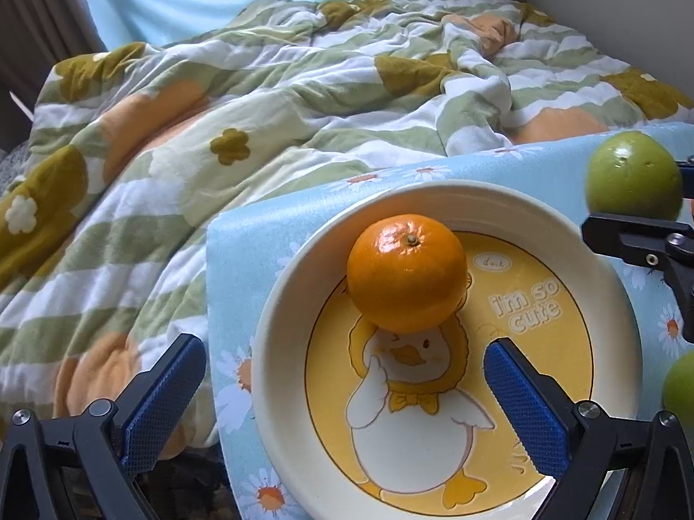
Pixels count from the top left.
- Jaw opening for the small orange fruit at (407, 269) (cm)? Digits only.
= 5.6
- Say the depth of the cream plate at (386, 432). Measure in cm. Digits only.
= 14.2
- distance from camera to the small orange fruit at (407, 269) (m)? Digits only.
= 0.137
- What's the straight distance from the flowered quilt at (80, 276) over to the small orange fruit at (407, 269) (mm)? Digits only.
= 513
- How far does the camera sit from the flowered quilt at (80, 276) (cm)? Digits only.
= 39.5
